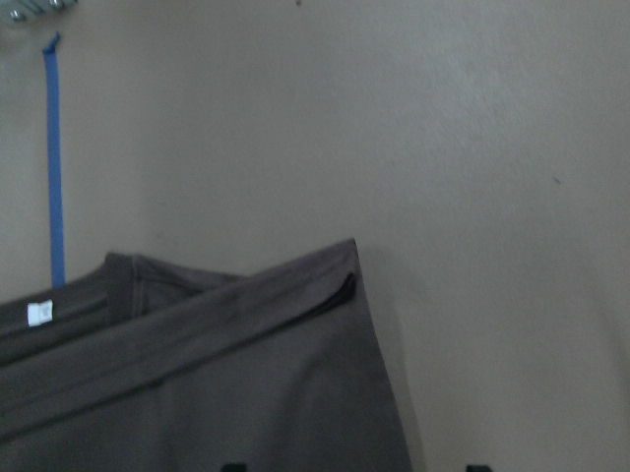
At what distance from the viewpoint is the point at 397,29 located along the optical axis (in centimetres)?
27.9

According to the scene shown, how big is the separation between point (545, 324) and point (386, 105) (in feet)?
0.489

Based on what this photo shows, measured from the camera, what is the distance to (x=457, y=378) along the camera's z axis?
236 mm

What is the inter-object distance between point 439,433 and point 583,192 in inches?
5.76

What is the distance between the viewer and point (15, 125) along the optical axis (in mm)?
327

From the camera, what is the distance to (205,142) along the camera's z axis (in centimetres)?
29.2

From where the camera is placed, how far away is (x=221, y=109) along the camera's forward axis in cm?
29.3

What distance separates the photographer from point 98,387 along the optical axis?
0.273m

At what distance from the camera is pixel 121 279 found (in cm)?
28.4

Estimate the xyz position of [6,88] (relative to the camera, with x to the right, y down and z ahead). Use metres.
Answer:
(-0.229, -0.108, 0.335)

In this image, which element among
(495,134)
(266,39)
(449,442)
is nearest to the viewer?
(449,442)

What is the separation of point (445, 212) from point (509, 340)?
0.074 m

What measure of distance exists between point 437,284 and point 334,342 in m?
0.064

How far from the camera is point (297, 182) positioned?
0.897 feet

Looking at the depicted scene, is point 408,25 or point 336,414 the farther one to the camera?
point 408,25

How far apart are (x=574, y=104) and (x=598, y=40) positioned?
4.0 cm

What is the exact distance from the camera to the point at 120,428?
0.265 m

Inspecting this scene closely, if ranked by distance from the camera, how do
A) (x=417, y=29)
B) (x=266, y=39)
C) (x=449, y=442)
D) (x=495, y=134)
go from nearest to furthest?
(x=449, y=442) → (x=495, y=134) → (x=417, y=29) → (x=266, y=39)

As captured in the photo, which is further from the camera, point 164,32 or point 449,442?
point 164,32

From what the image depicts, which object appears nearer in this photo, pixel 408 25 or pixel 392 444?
pixel 392 444

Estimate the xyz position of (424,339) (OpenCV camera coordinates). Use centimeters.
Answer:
(5.8, 5.6, 24.2)

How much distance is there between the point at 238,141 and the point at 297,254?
83 mm

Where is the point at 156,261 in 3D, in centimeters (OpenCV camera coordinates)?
(-9.9, 1.6, 28.2)
